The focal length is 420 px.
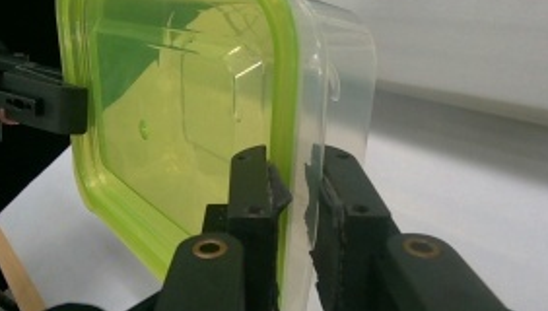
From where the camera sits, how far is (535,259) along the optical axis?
220 mm

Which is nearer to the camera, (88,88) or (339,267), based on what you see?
(339,267)

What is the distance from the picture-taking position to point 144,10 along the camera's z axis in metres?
0.190

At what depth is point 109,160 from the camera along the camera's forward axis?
0.791 feet

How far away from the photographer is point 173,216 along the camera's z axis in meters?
0.218

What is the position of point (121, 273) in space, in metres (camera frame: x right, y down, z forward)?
(-0.126, 0.097, 0.340)

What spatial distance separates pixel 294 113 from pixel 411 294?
0.047m

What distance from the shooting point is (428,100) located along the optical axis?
310 millimetres

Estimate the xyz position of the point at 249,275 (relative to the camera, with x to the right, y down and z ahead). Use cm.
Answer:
(-0.5, 2.2, 7.8)

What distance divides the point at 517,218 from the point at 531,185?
2.2 cm

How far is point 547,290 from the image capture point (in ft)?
0.687

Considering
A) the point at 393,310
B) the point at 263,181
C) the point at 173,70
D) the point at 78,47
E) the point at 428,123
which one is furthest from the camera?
the point at 428,123

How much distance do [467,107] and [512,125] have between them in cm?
3.1

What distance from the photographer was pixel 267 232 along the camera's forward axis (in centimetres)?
7.7

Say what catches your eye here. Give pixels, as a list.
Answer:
- lid (175, 88)

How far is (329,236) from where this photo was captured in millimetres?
85

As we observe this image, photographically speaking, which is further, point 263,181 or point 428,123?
point 428,123

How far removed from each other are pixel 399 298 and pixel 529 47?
0.280 metres
